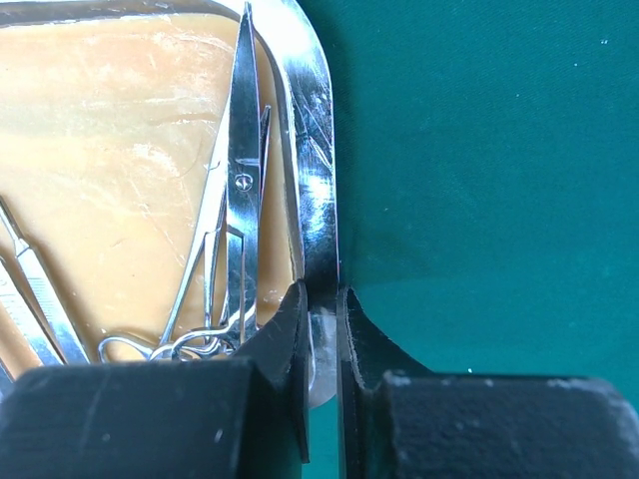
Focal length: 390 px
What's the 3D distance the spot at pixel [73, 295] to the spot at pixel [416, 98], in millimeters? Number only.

152

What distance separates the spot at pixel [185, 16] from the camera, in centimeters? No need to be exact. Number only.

10

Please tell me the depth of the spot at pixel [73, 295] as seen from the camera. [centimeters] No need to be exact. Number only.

16

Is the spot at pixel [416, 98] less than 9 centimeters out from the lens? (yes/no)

No.

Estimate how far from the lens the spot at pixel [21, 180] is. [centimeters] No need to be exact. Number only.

13

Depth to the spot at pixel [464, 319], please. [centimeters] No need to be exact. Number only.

16

